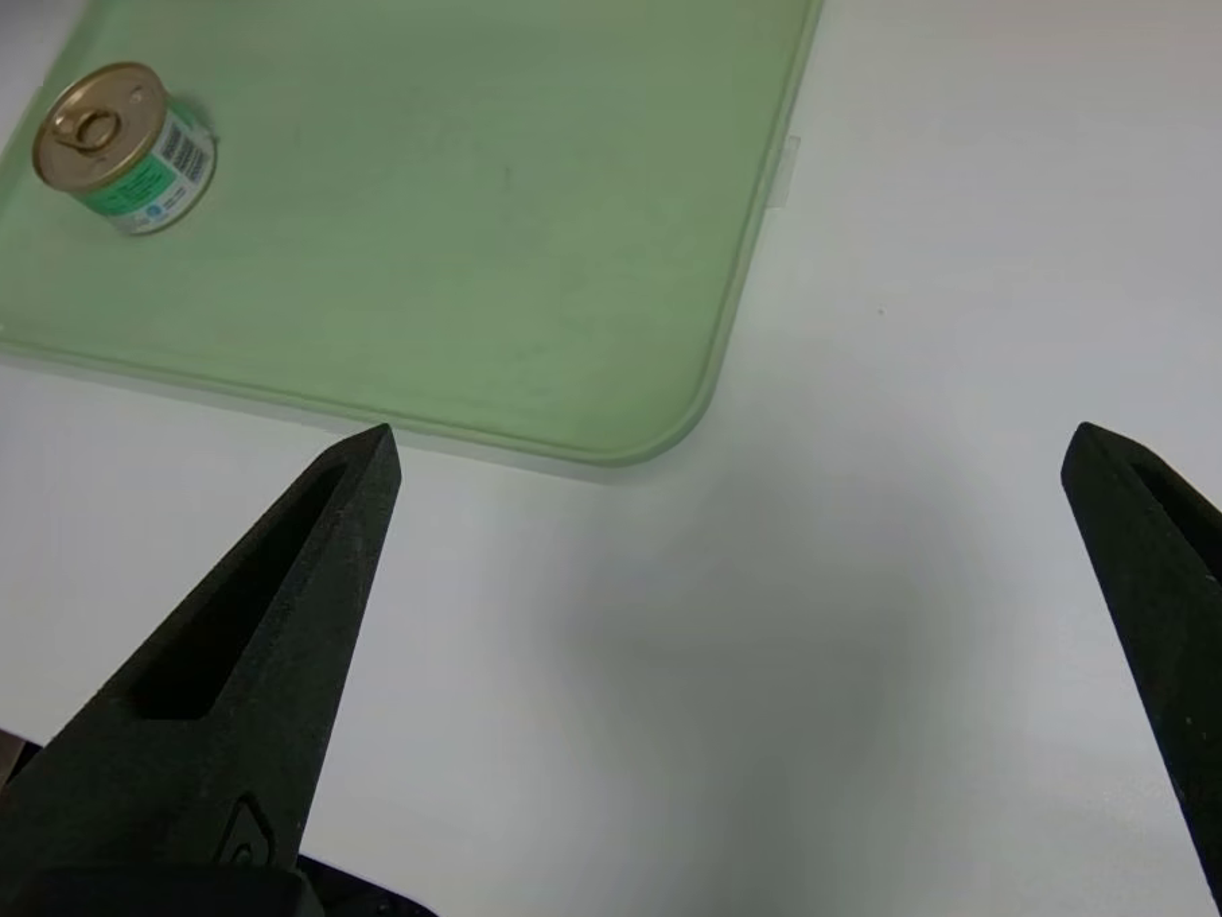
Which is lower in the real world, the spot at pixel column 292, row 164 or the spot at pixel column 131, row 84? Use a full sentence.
The one that's lower is the spot at pixel column 292, row 164.
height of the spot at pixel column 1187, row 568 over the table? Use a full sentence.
Measured up from the table, the spot at pixel column 1187, row 568 is at 164 mm.
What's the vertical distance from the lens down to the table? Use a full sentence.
The camera is 262 mm above the table.
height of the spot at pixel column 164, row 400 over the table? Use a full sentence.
Relative to the table, the height of the spot at pixel column 164, row 400 is 0 mm.
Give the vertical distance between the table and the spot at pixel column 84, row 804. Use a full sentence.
Relative to the table, the height of the spot at pixel column 84, row 804 is 208 mm.
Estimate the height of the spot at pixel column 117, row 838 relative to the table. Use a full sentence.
Relative to the table, the height of the spot at pixel column 117, row 838 is 209 mm.
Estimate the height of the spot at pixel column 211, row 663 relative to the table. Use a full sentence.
Measured up from the table, the spot at pixel column 211, row 663 is at 193 mm.
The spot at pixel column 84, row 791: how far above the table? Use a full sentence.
The spot at pixel column 84, row 791 is 208 mm above the table.
